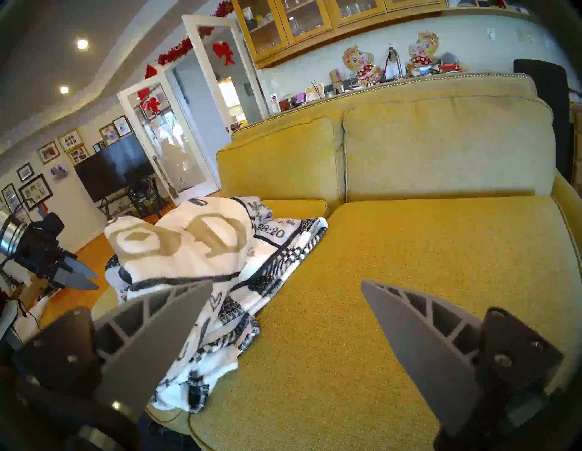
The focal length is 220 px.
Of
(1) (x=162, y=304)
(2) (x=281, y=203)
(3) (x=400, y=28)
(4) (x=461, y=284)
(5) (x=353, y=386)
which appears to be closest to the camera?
(1) (x=162, y=304)

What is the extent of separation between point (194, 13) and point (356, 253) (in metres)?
3.29

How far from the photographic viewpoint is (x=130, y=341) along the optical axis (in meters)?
0.06

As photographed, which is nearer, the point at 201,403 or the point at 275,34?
the point at 201,403

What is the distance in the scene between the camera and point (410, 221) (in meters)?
0.46

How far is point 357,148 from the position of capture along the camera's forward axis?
0.70 meters

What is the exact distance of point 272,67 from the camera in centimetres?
222.7

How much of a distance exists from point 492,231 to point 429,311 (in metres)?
0.43

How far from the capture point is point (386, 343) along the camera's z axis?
0.866ft

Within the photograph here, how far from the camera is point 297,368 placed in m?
0.28

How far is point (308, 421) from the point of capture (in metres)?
0.22

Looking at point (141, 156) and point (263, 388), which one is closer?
point (263, 388)

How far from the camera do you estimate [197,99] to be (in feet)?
10.13

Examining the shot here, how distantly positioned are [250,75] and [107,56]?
2.44m

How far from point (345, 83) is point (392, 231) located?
199.0 cm

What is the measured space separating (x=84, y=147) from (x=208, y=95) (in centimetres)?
308.6

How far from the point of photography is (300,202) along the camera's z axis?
74.7cm

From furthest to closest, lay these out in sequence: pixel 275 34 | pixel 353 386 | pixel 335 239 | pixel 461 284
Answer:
pixel 275 34 > pixel 335 239 > pixel 461 284 > pixel 353 386

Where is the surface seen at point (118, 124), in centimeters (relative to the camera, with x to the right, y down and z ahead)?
(-335.1, -195.0, 386.1)

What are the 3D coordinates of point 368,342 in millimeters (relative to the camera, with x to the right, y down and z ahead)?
(107, 157, 274)

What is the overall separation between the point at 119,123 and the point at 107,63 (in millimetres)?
1471

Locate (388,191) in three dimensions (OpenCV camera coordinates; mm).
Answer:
(307, -96, 654)
